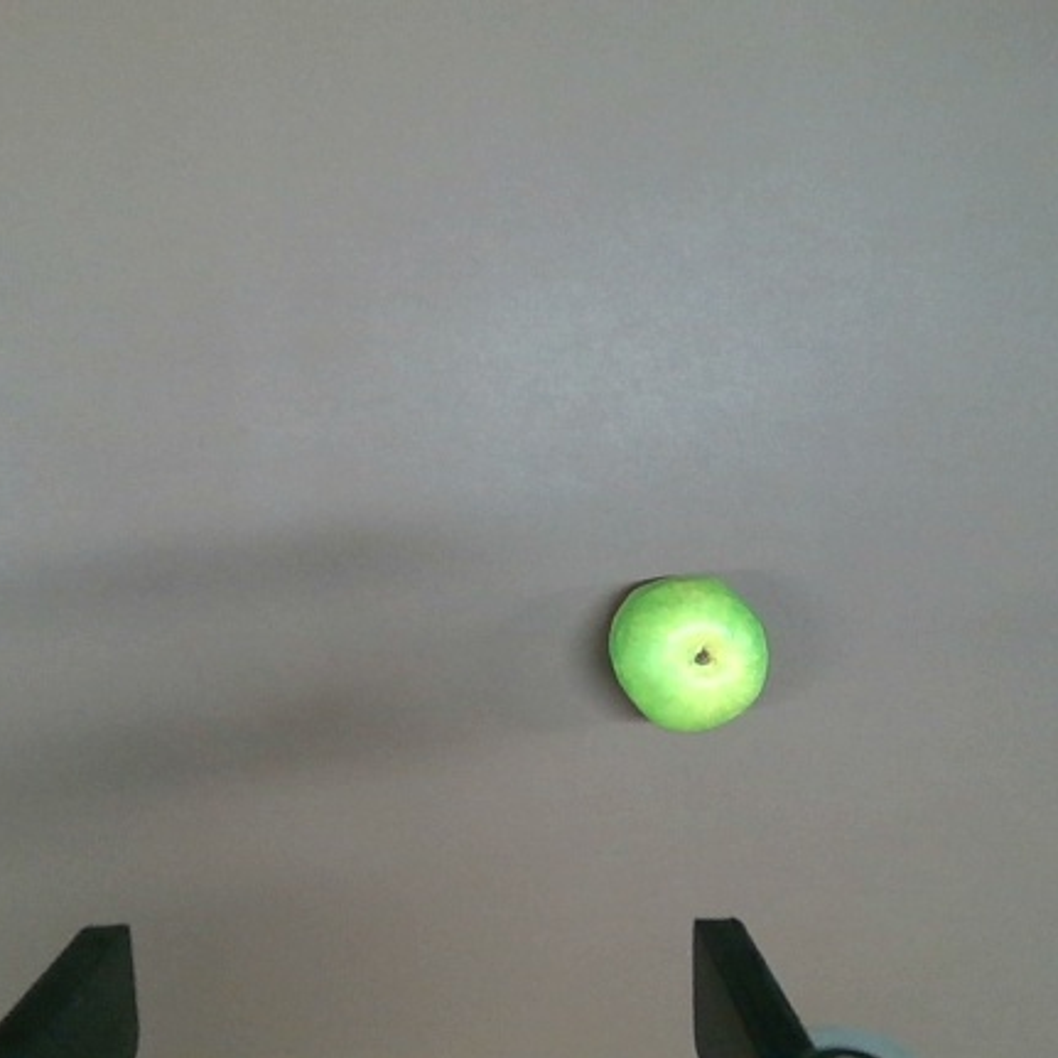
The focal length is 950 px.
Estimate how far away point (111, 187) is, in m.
0.484
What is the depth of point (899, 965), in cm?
55.6
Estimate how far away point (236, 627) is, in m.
0.520
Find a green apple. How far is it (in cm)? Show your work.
Position in the image: (686, 644)
Edges: (610, 654), (767, 654)
Apparent size = 767 - 610 = 157 px
Real size: about 7.6 cm
Distance from the camera = focal length * real size / apparent size = 950 * 7.6 / 157 = 46.0 cm
